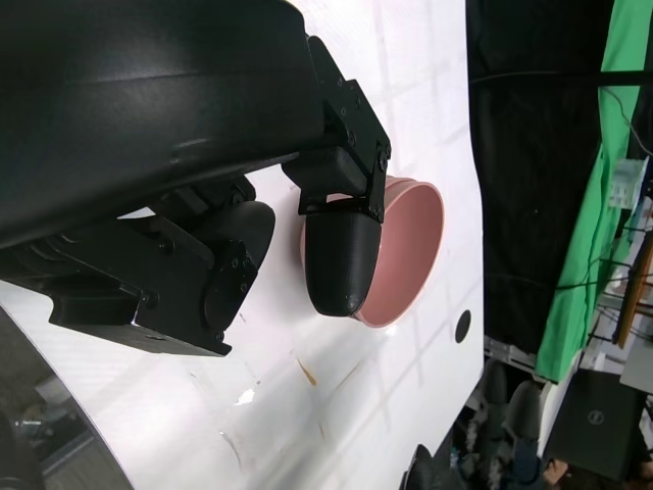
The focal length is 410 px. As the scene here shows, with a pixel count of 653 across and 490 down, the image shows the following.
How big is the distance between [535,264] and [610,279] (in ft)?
1.377

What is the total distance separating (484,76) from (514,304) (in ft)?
1.847

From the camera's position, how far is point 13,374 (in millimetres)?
738

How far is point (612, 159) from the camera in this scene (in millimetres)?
816

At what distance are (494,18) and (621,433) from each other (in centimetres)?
124.3

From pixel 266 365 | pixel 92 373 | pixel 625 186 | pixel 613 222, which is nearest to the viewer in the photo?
pixel 92 373

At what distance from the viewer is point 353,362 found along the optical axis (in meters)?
0.448

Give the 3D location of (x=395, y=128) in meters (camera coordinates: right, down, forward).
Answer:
(0.065, -0.119, 0.412)

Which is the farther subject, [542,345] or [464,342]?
[542,345]

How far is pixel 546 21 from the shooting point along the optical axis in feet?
2.315

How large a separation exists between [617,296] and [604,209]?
0.518 meters

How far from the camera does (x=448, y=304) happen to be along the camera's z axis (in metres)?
0.613

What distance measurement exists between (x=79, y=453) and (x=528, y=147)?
1082 millimetres

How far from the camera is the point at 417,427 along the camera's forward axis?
0.629 meters

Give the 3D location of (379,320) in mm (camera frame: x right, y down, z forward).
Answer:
(39, 62, 336)

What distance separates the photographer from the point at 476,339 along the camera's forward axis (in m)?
0.750

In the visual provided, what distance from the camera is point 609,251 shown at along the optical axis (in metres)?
1.091

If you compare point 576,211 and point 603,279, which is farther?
point 603,279

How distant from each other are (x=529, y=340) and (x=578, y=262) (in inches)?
10.75

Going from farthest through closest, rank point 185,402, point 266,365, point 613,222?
1. point 613,222
2. point 266,365
3. point 185,402

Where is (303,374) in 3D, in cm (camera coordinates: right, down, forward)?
(-2.7, 12.3, 38.6)

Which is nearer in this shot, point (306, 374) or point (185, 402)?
point (185, 402)

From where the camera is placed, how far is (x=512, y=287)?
100.8 cm
